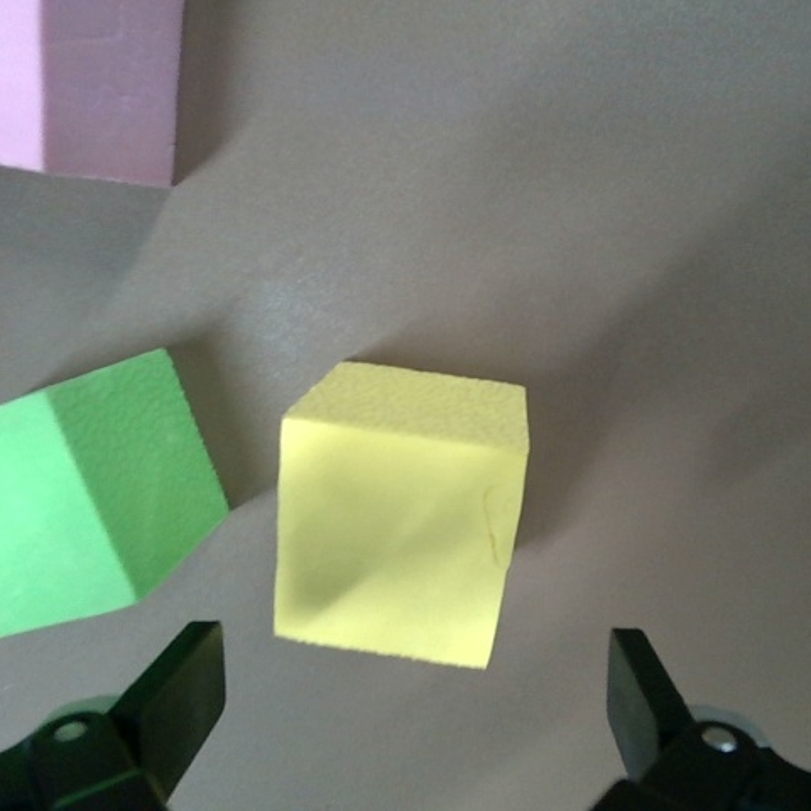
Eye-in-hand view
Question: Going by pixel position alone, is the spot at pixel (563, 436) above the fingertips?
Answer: Yes.

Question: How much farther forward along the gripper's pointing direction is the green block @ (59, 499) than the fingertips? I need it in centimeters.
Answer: About 0.6 centimeters.

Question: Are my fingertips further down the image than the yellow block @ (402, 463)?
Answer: Yes.

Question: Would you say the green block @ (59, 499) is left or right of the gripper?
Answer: Left.

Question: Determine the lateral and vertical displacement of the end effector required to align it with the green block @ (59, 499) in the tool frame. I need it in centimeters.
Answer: 9.2 centimeters left and 4.0 centimeters up.

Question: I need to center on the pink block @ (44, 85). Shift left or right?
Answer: Left.

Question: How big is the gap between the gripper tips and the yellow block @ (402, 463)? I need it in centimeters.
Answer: About 5.0 centimeters.

